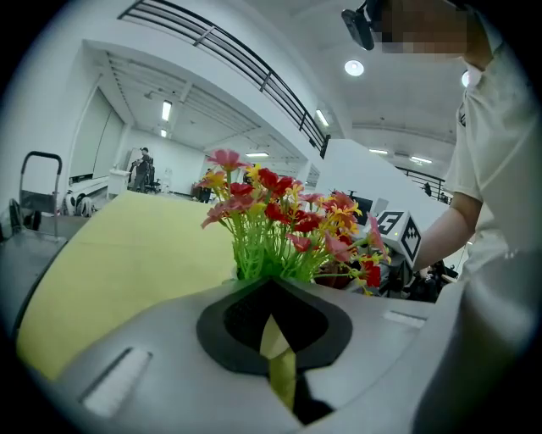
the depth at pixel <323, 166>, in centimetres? Roughly 423 centimetres
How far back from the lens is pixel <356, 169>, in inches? Roughly 138 inches
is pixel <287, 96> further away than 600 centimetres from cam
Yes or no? No
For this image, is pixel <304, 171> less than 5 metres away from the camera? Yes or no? Yes
